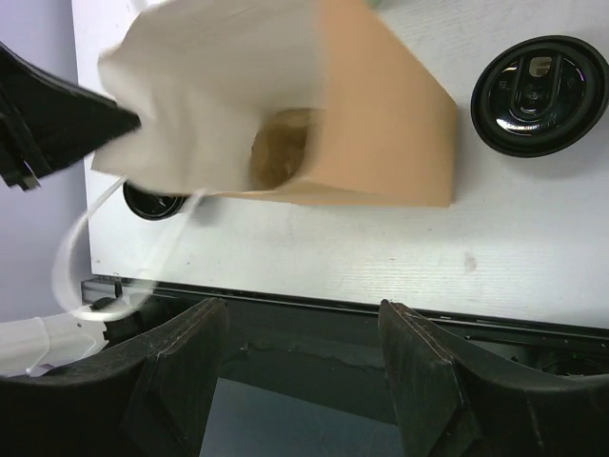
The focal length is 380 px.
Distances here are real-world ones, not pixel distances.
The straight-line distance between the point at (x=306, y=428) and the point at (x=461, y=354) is 536 millimetres.
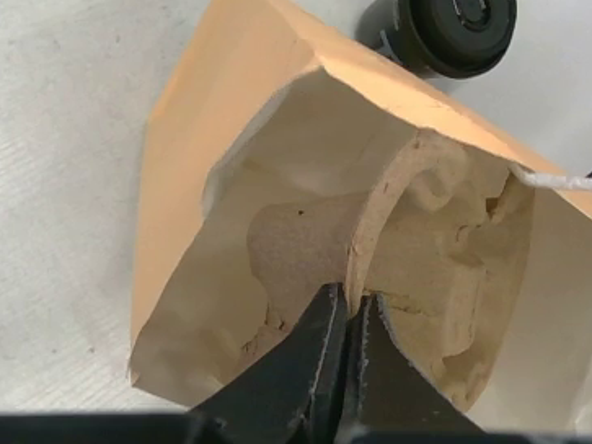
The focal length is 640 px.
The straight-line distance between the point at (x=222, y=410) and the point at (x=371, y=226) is 69 millimetres.
